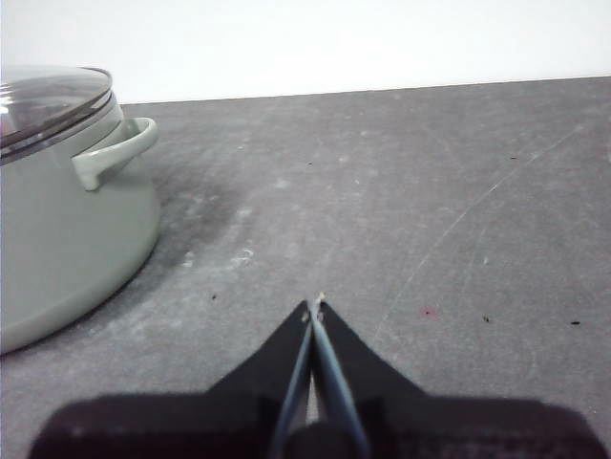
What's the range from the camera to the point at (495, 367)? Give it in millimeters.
250 mm

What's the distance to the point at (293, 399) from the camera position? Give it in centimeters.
9.1 cm

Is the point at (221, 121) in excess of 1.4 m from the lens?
no

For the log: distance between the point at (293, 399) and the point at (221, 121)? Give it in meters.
0.647 m

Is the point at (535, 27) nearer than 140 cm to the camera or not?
yes

